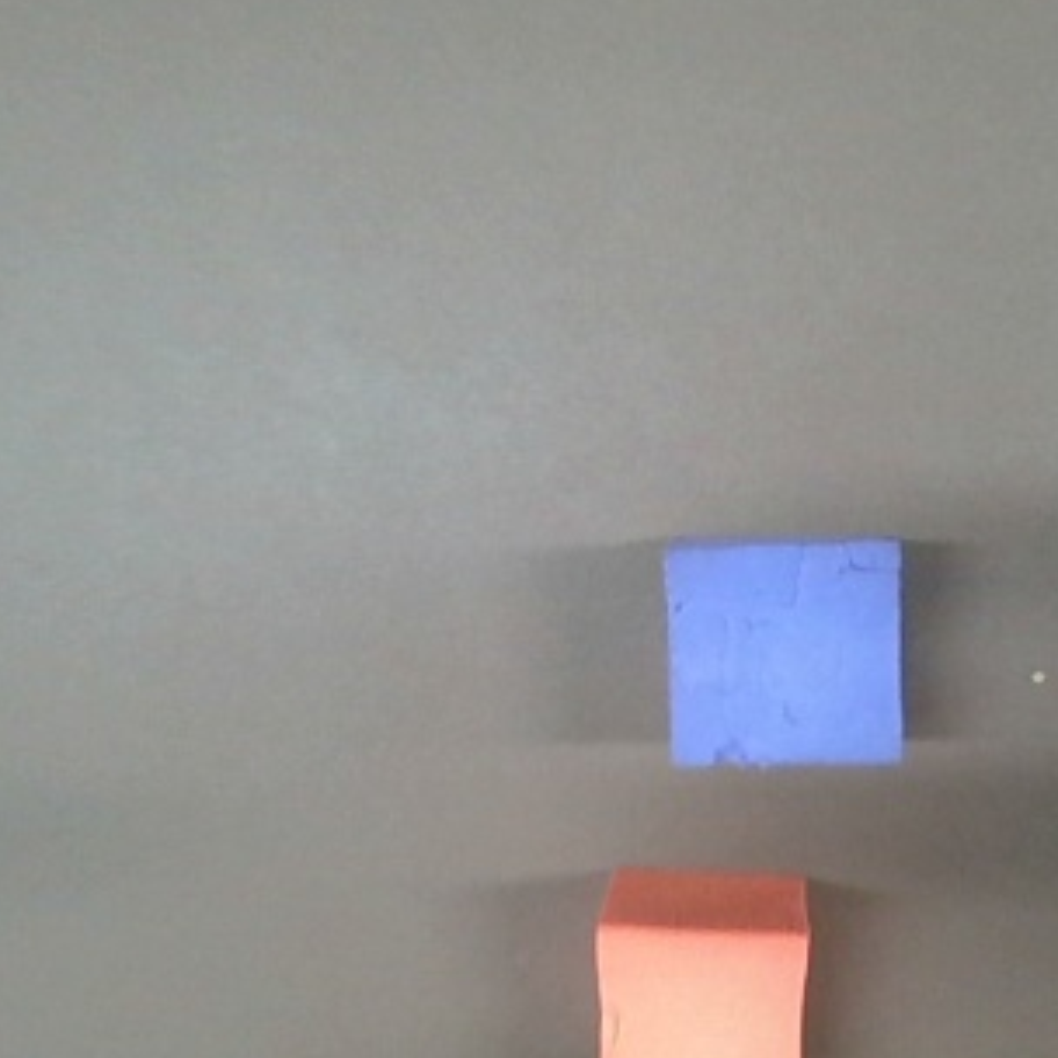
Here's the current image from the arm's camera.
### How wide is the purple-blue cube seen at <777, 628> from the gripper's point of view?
Somewhere near 6.0 centimeters.

